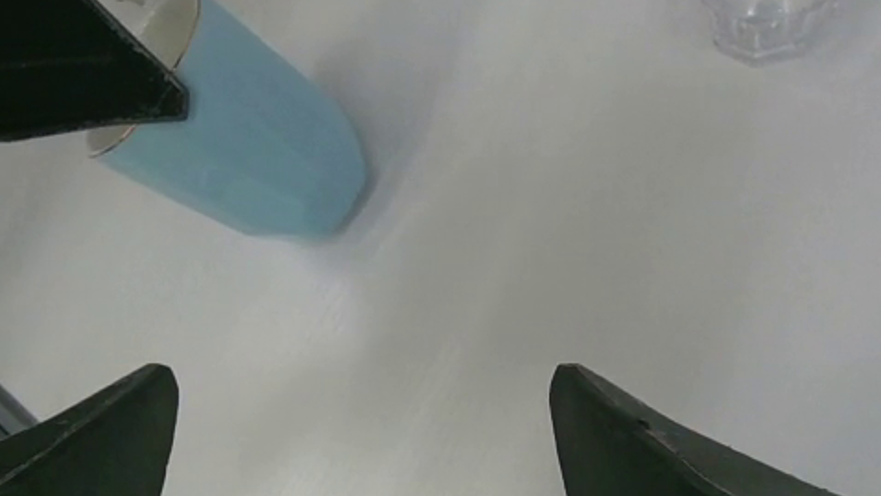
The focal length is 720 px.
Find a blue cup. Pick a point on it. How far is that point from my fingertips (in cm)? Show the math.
Where the fingertips would meet: at (361, 379), depth: about 14.9 cm
Blue cup: at (251, 146), depth: about 29.8 cm
Forward = object depth - fingertip depth = 29.8 - 14.9 = 14.9 cm
Right of the fingertips: about -4.9 cm
Down from the fingertips: about -7.5 cm
Total distance = sqrt(forward^2 + right^2 + down^2) = sqrt(14.9^2 + (-4.9)^2 + (-7.5)^2) = 17.4 cm
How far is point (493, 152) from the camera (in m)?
0.34
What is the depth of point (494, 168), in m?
0.34
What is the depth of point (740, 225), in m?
0.29
